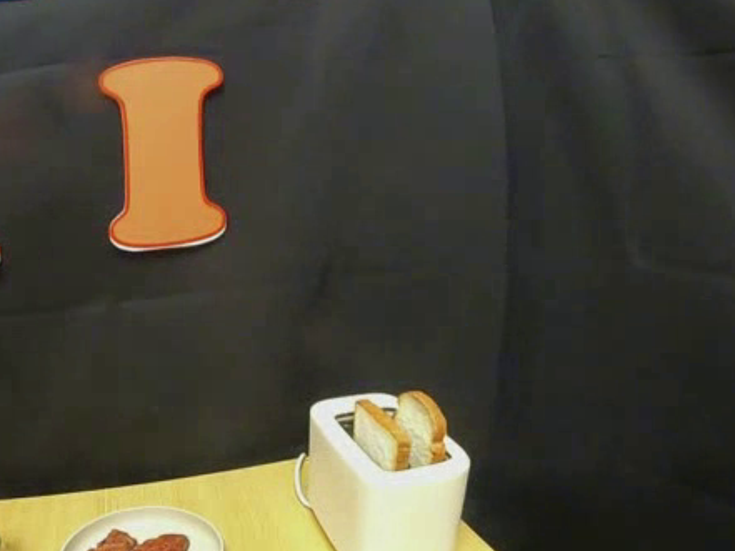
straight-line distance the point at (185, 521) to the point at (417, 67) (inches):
33
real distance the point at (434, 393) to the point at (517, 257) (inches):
12
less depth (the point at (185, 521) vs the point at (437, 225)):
point at (185, 521)
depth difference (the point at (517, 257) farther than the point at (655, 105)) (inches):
9
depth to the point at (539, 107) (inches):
32
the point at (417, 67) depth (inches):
32
